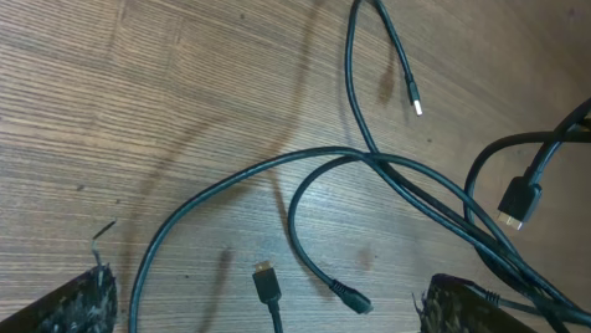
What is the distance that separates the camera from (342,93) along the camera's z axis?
0.342m

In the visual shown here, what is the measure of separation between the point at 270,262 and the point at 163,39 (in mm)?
180

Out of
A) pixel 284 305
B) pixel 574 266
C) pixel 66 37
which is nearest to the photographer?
pixel 66 37

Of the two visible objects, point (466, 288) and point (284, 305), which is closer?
point (466, 288)

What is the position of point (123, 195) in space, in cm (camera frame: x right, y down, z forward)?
(-10.6, 1.8, 24.3)

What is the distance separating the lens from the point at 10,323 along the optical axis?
0.064m

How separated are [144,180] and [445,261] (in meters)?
0.350

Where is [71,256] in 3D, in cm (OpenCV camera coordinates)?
(-13.0, 5.2, 22.8)

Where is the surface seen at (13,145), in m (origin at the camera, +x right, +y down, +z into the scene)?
(-0.150, -0.011, 0.205)

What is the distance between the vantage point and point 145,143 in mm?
247

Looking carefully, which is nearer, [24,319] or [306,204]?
[24,319]

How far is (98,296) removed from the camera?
0.278 feet

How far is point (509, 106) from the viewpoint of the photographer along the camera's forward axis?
51.5 centimetres

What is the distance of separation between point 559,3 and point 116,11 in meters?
0.607

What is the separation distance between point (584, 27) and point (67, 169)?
29.01 inches

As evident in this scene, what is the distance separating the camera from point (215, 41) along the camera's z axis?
0.268 metres

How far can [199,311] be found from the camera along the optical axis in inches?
11.12

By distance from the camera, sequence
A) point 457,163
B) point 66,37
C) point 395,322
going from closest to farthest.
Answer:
point 66,37
point 395,322
point 457,163

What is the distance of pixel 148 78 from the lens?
0.244 m

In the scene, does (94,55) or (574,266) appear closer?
(94,55)

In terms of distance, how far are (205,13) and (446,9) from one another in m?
0.275

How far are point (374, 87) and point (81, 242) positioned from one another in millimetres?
265

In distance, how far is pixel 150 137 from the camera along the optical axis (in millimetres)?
249
